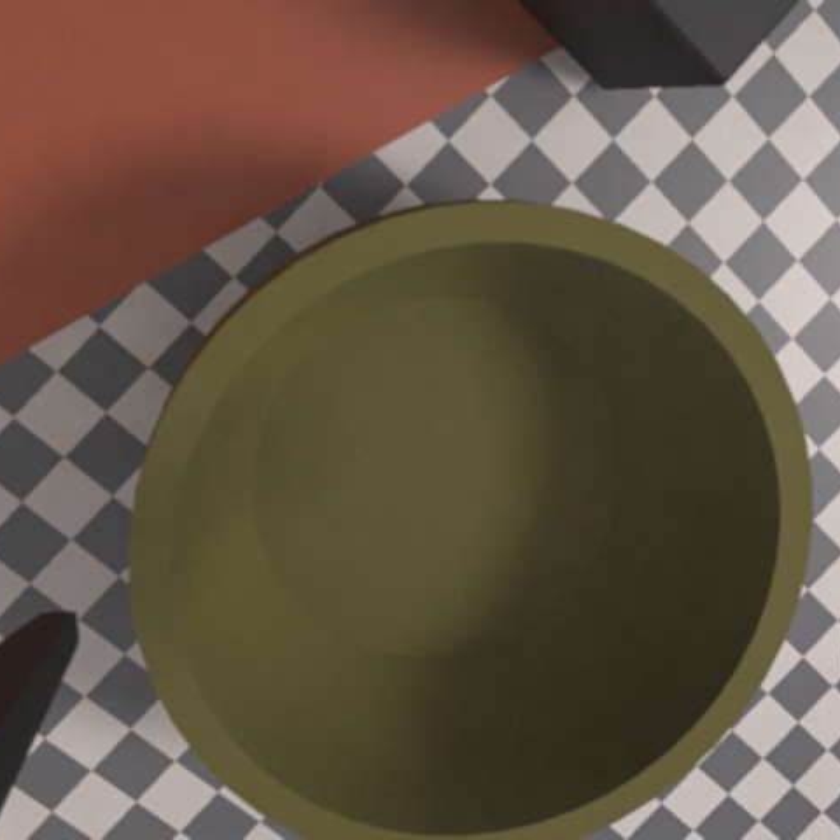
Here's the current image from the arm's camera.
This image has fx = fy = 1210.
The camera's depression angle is 72°.
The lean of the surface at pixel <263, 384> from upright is 40°.
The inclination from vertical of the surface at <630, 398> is 41°.
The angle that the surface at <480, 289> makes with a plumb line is 42°.
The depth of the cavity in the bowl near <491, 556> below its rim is 0.030 m.
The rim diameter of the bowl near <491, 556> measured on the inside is 0.077 m.
